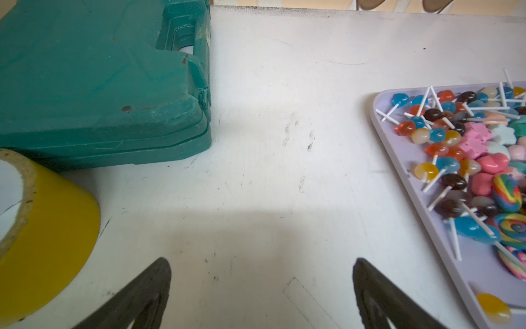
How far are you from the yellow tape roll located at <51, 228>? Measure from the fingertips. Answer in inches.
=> ~4.9 inches.
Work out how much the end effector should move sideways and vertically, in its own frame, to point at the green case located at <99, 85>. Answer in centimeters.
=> Left 11.7 centimeters; up 7.6 centimeters.
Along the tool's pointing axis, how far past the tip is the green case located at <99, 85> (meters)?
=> ~0.079 meters.
